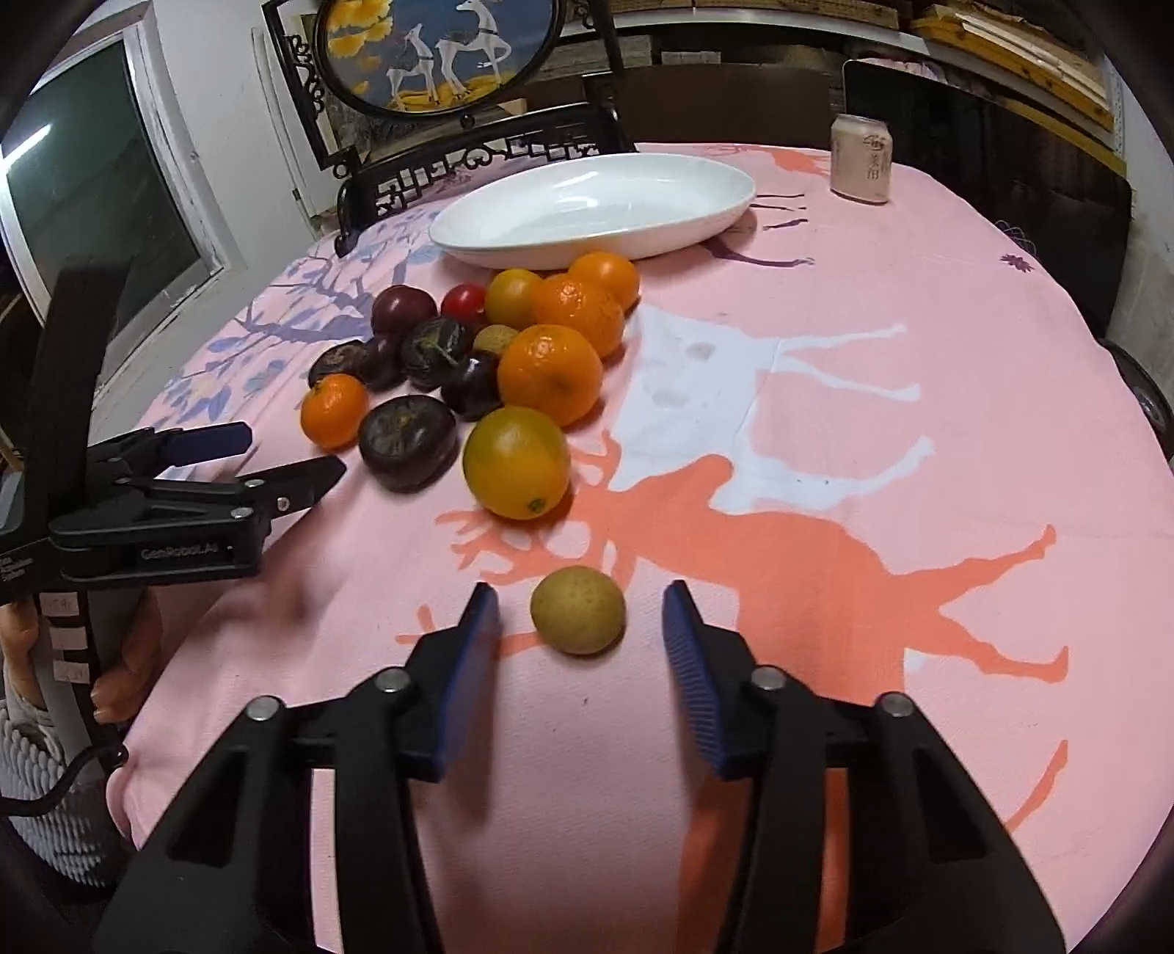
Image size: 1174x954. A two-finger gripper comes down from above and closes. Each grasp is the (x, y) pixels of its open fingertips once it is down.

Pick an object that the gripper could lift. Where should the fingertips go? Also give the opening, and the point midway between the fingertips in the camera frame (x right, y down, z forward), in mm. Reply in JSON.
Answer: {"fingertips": [[352, 460], [483, 432]], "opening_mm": 65, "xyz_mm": [-71, -14, 181]}

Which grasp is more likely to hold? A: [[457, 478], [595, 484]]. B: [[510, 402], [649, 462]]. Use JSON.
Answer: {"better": "A", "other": "slips"}

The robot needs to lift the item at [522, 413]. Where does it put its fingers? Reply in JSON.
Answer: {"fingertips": [[448, 514], [599, 445]]}

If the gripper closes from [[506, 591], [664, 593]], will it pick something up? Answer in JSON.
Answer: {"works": true}

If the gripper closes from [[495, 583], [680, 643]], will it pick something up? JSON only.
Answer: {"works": true}

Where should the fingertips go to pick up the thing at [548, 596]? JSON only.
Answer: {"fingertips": [[505, 651], [654, 577]]}

